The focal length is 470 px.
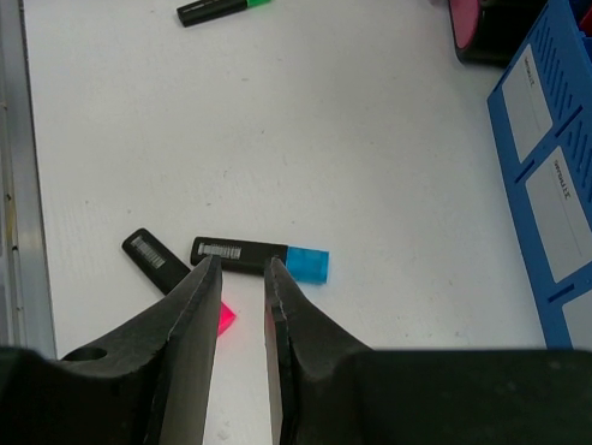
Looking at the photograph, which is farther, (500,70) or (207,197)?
(500,70)

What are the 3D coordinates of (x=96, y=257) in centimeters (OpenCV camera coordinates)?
(-15.7, 2.8, 36.0)

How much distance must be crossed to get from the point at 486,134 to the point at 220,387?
12.97 inches

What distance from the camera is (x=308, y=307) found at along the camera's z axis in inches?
4.09

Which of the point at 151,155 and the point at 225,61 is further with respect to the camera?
the point at 225,61

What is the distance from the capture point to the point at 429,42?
504mm

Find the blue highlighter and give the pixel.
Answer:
[262,257]

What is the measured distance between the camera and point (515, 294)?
377 millimetres

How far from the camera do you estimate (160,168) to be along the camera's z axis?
403 mm

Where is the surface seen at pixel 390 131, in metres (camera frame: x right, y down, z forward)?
(0.088, -0.084, 0.443)

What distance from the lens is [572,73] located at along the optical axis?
336mm

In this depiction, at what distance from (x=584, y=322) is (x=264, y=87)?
1.068ft

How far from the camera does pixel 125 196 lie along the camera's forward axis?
0.39 metres

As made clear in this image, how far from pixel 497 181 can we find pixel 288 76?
21.8 centimetres

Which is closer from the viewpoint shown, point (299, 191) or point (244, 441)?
point (244, 441)

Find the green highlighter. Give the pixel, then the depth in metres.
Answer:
[226, 0], 0.492 metres

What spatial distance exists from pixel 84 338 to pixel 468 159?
1.166 feet

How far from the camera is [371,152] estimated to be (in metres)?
0.43

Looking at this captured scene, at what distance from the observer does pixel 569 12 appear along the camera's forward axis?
0.34 meters
